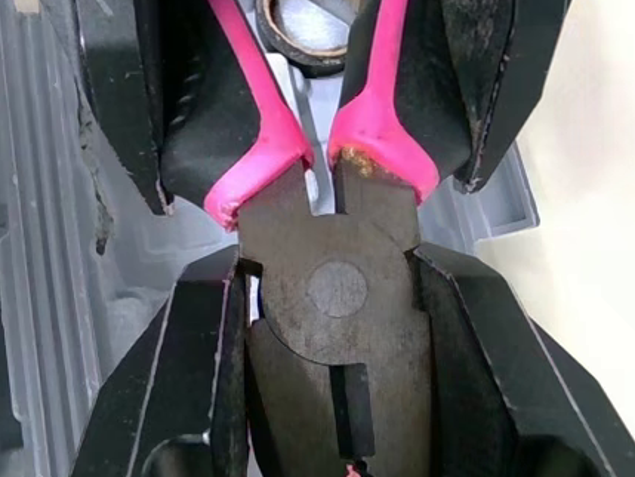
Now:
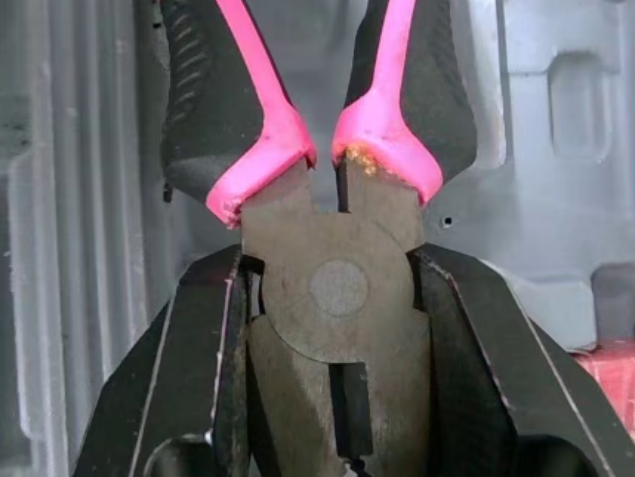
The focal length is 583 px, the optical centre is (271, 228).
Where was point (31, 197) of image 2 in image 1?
[12, 261]
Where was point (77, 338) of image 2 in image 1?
[47, 346]
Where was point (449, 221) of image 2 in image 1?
hidden
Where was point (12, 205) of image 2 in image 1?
[0, 270]
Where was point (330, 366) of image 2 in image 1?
moved
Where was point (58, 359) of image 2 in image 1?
[36, 363]
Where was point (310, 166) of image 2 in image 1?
on the gripper
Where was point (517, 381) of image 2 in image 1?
on the gripper
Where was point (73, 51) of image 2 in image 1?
[31, 167]
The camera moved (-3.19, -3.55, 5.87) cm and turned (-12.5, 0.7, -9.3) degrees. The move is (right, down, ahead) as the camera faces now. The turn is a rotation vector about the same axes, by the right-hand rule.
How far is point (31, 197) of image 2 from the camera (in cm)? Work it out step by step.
In image 1: (12, 261)
Lens distortion: small
With the camera's turn undone = (12, 261) rotated by (12.5, -0.7, 9.3) degrees = (7, 89)
Shift in y = 89 - 197 = -108 px
Pixels from centre = 89 - 228 = -139 px
Depth = (focal length * move down - pixels from centre * move ahead) / shift = (583 * (-3.55) - (-139) * 5.87) / (-108) = (-2069.65 - (-815.93)) / (-108) = -1253.72 / (-108) = 11.6 cm
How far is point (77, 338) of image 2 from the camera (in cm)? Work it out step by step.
In image 1: (47, 346)
Lens distortion: small
With the camera's turn undone = (47, 346) rotated by (12.5, -0.7, 9.3) degrees = (36, 180)
Shift in y = 180 - 338 = -158 px
Pixels from centre = 180 - 228 = -48 px
Depth = (focal length * move down - pixels from centre * move ahead) / shift = (583 * (-3.55) - (-48) * 5.87) / (-158) = (-2069.65 - (-281.76)) / (-158) = -1787.89 / (-158) = 11.3 cm
